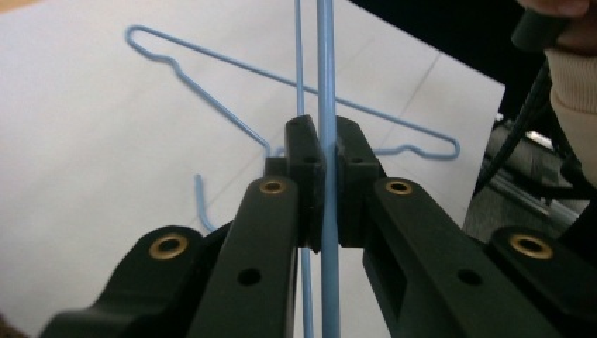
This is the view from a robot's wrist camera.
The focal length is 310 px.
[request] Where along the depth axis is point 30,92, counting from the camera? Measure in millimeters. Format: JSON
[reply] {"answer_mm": 267}
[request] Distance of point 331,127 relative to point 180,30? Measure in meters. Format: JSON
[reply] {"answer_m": 0.329}
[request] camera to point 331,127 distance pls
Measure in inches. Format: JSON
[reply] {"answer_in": 4.1}
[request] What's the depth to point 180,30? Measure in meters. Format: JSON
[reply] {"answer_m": 0.357}
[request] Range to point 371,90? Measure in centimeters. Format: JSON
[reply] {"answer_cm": 37.3}
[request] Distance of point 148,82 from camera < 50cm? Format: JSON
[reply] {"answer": true}
